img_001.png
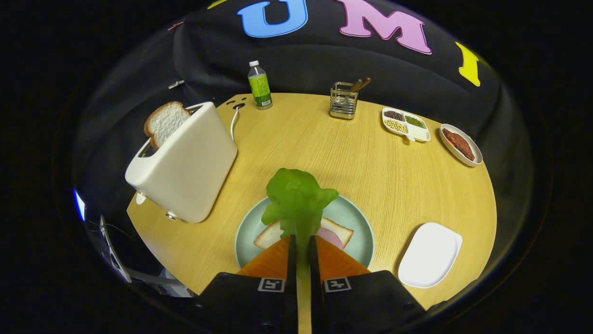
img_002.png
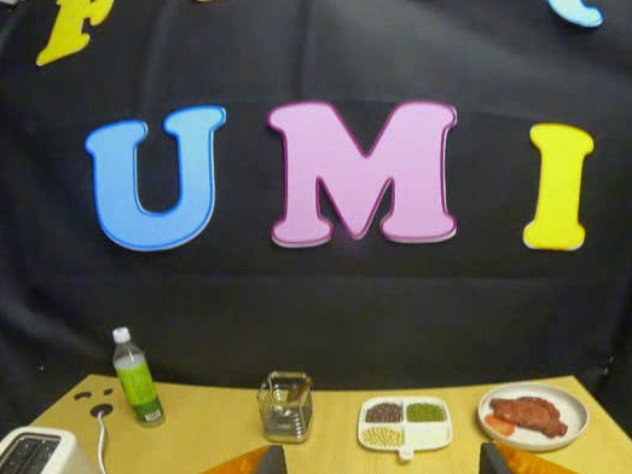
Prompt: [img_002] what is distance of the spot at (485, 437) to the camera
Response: Roughly 545 mm.

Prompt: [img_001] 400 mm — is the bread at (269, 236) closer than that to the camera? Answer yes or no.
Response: Yes.

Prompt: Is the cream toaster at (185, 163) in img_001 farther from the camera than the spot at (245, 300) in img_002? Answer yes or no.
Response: No.

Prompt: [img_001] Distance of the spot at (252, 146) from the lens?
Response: Roughly 386 mm.

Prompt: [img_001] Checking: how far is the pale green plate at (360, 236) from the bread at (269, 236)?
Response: Roughly 133 mm.

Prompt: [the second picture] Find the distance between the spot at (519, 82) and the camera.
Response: Roughly 723 mm.

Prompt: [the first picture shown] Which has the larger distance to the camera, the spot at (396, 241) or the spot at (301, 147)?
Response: The spot at (301, 147).

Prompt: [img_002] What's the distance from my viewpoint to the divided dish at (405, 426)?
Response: Roughly 580 mm.

